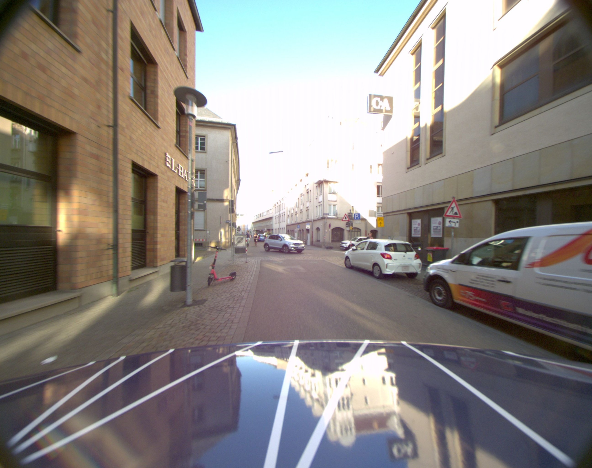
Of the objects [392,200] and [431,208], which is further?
[392,200]

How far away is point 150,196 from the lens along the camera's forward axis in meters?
7.02

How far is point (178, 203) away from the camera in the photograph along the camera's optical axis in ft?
32.4

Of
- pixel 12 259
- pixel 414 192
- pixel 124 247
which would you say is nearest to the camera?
pixel 12 259

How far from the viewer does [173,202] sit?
338 inches

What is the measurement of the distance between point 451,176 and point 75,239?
11.6 m

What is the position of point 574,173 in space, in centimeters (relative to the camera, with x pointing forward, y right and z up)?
(495, 661, 150)

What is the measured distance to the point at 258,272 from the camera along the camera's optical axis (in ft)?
30.3

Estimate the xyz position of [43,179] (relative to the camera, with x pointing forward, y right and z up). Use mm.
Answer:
(3925, -4787, 1075)

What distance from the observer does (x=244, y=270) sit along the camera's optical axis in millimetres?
9800

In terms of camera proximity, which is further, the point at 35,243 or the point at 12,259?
the point at 35,243

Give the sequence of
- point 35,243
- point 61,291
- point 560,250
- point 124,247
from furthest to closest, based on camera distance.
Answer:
point 124,247 > point 61,291 > point 35,243 > point 560,250

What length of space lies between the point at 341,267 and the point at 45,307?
1038cm

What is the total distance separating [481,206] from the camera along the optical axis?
281 inches

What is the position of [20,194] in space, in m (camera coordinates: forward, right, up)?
(3.73, -4.96, 0.75)

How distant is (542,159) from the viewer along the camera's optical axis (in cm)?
556

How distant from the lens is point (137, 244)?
682 cm

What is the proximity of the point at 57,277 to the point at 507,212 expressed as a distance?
1165cm

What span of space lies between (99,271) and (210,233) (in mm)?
17973

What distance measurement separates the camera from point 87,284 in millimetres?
4451

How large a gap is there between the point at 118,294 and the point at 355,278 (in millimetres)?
7550

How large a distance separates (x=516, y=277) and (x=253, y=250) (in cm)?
1897
